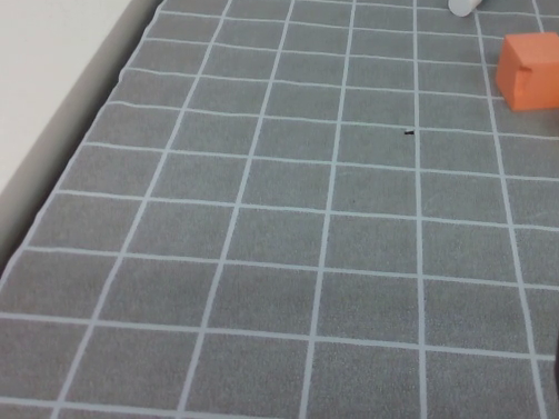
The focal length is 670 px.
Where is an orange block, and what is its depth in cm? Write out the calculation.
Pixel: (537, 63)
Endpoints: (535, 34), (538, 108)
Size in the image = √((538 - 535)² + (108 - 34)²) = 74 px
Physical size ≈ 4.9 cm
Distance from the camera = focal length × physical size / size in the image = 670 × 4.9 / 74 = 44.4 cm
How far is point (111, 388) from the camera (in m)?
0.28
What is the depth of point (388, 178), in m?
0.39
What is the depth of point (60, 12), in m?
0.50
